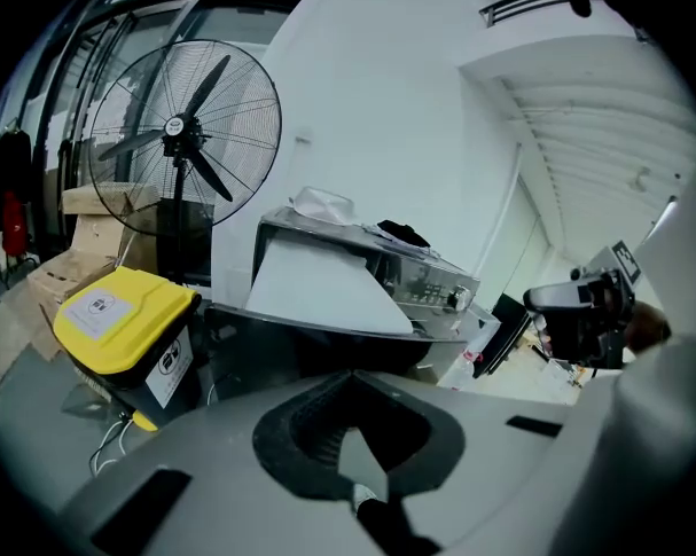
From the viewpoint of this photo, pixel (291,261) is 21.5 centimetres away.
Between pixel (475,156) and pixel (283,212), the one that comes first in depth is pixel (283,212).
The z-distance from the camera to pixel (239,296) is 95.4 centimetres.
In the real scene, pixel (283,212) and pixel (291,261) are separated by 23.7 centimetres, point to point.
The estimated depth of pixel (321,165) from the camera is 85.5 centimetres.
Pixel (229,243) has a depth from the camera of 85.8 centimetres.
